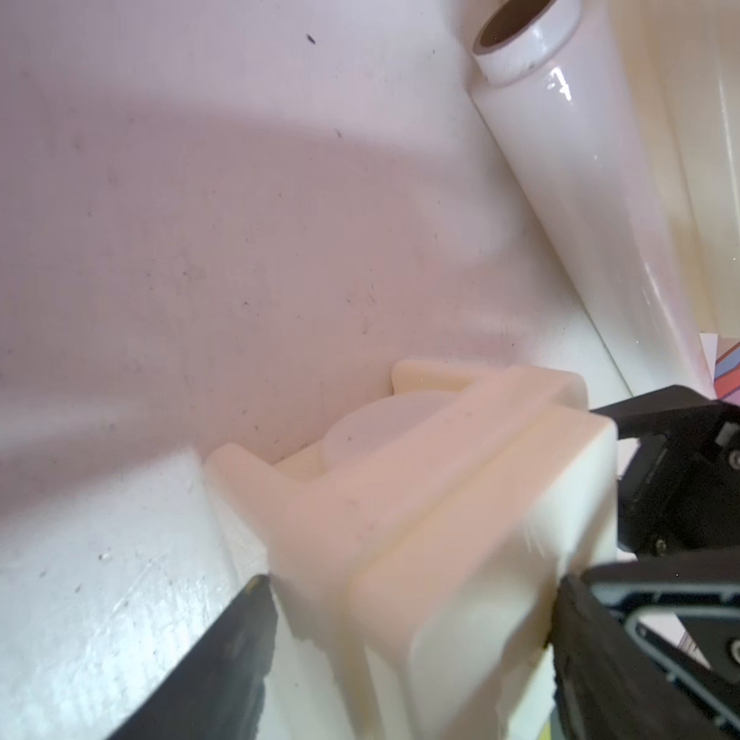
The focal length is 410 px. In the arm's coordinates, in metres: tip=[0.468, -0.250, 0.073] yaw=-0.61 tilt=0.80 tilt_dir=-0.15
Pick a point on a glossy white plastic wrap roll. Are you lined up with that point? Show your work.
Glossy white plastic wrap roll: at (549, 94)
Spot straight below the gripper: (405, 597)
Offset right in the picture ≈ 0.095 m
Offset up in the picture ≈ 0.135 m
Picture right, in the arm's axes = (cos(yaw), sin(yaw)) = (cos(-0.61), sin(-0.61)) = (0.820, -0.573)
Picture up, in the arm's axes = (-sin(yaw), cos(yaw)) = (0.573, 0.820)
Move = offset right × picture right + offset up × picture up = 0.095 × (0.820, -0.573) + 0.135 × (0.573, 0.820) = (0.155, 0.056) m
Goal = tip + move = (0.468, -0.250) + (0.155, 0.056) = (0.623, -0.194) m
Length of the move = √(0.155² + 0.056²) = 0.165 m
Lined up (within 0.02 m)? 0.165 ≥ 0.02, so no
